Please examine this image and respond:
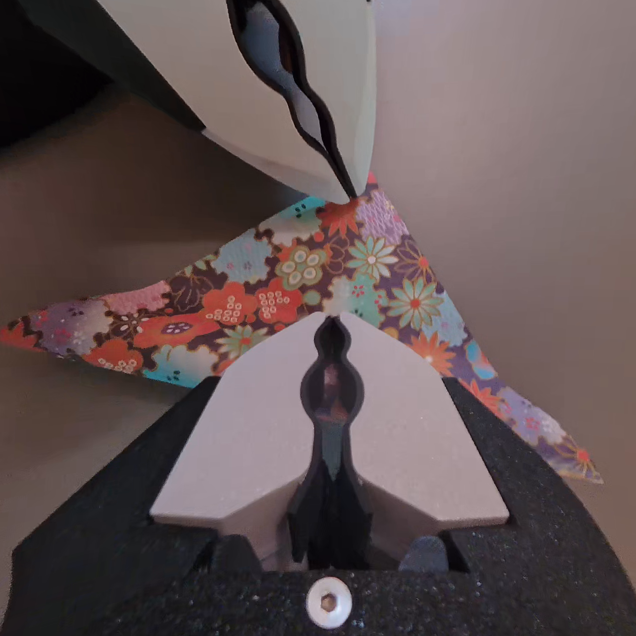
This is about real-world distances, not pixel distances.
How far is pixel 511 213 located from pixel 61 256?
179 millimetres

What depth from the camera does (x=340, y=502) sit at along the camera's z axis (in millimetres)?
138

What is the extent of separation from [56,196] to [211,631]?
165 millimetres

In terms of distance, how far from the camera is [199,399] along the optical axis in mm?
88

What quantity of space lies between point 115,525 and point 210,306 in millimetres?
94

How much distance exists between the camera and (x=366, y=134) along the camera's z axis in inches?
5.25

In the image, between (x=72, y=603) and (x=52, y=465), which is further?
(x=52, y=465)

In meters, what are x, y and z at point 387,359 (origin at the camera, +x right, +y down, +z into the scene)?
(0.019, 0.012, 0.101)

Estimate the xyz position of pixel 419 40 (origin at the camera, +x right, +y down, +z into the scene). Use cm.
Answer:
(4.3, -11.4, 16.2)

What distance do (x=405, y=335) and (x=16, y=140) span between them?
6.66 inches

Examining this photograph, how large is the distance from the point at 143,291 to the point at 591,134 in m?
0.191

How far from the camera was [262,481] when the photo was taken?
0.224 feet

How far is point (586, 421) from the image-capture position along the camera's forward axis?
141 millimetres

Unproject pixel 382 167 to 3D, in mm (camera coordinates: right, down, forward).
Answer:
(27, -60, 156)

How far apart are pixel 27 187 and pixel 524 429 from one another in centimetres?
20.9

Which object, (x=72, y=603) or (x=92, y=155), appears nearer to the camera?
(x=72, y=603)

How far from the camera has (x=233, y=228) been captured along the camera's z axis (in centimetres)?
15.4

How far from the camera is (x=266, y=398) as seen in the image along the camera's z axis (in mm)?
88

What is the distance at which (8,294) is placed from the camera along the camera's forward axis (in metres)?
0.151

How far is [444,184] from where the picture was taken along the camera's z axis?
6.09 inches
